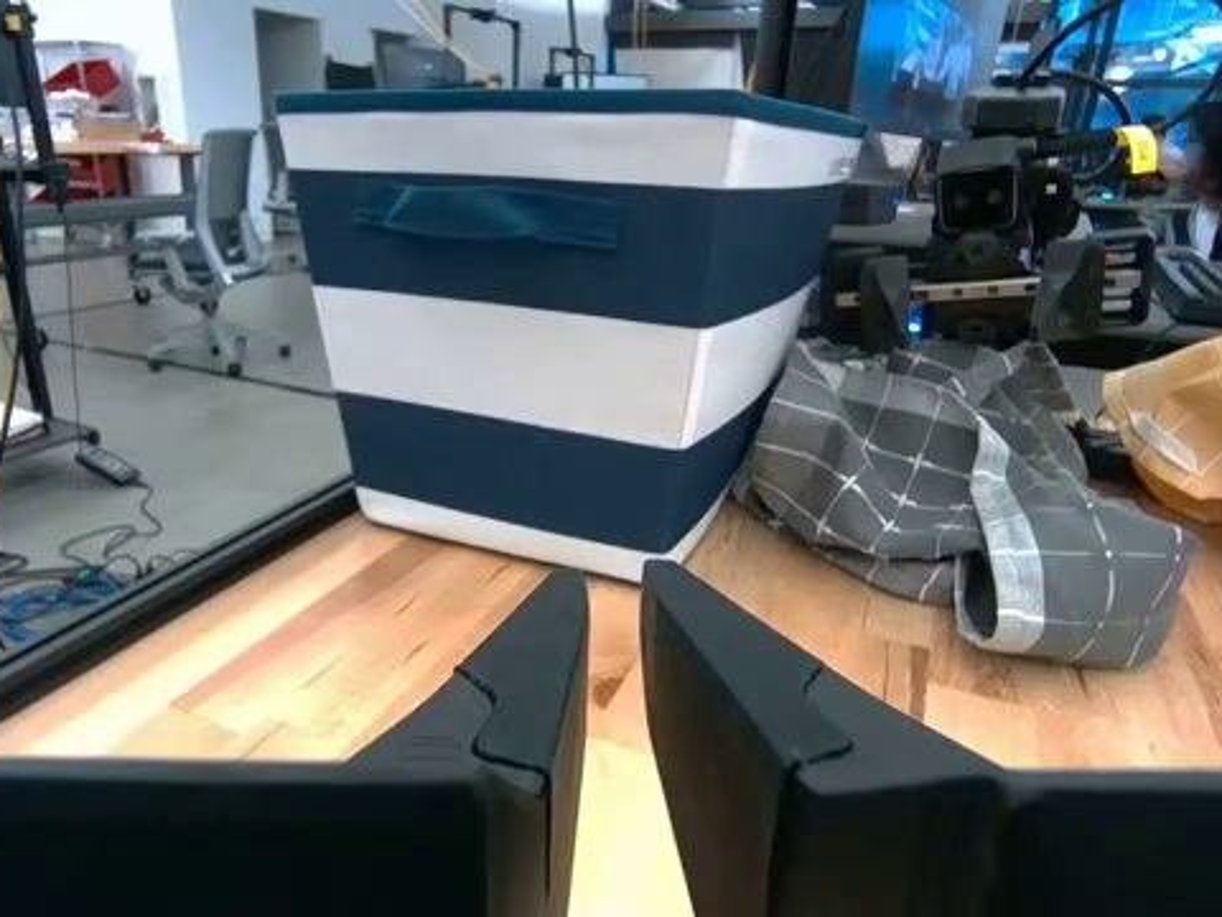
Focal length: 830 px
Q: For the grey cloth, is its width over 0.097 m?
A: Yes
